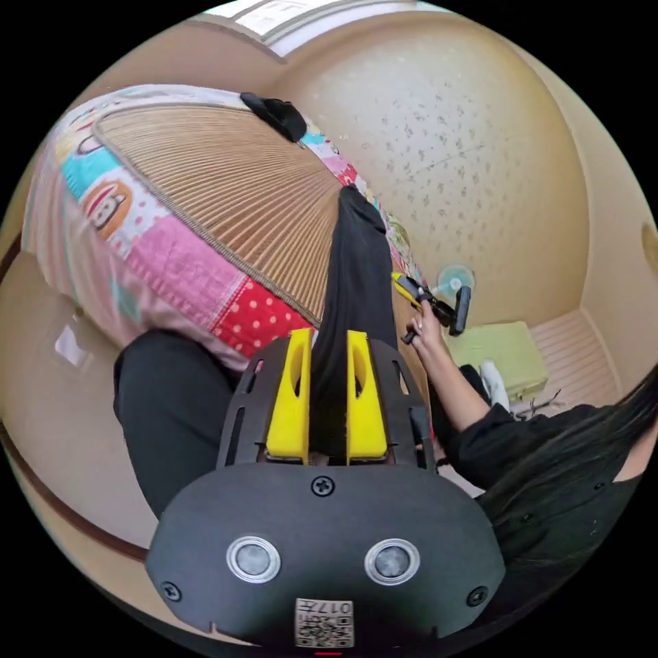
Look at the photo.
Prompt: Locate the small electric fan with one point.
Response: (456, 279)

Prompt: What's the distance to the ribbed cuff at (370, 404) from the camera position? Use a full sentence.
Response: I can't tell, because I don't see any ribbed cuff.

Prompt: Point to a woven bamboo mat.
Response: (226, 185)

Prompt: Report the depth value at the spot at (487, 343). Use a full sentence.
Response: From the look of it, the spot at (487, 343) is 2.193m from the camera.

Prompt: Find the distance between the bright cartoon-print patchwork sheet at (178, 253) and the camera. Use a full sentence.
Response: In camera coordinates, the bright cartoon-print patchwork sheet at (178, 253) has a depth of 0.178m.

